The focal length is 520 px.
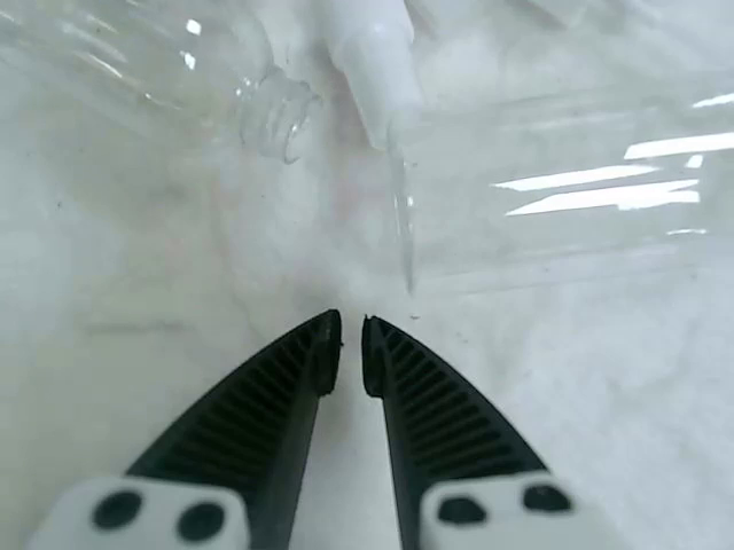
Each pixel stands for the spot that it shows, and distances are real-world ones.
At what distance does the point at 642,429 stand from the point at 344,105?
12.1cm

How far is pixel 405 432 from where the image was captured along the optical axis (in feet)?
0.32

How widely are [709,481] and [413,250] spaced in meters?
0.10

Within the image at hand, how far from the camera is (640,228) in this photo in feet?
0.47

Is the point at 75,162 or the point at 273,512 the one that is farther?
the point at 75,162

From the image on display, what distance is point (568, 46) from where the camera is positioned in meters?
0.15

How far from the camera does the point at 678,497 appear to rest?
0.14 metres

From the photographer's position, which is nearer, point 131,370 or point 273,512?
point 273,512

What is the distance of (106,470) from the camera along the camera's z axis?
5.72 inches

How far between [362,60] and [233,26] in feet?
0.15

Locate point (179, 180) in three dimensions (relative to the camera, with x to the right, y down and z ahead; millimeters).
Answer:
(-58, -28, 151)

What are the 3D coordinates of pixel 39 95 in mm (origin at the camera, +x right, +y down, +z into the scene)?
(-102, -54, 156)

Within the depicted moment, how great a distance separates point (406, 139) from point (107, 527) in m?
0.12

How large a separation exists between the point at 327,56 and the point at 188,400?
0.350 feet

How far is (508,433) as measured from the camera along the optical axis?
9.4 centimetres

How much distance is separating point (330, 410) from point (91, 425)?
68 millimetres

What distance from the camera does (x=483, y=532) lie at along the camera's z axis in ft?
0.22

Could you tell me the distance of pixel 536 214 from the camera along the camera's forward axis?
146 millimetres

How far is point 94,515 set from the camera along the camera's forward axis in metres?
0.07

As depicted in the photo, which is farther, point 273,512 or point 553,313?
point 553,313

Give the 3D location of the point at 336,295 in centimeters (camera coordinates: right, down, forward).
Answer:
(-1.1, 0.6, 14.6)
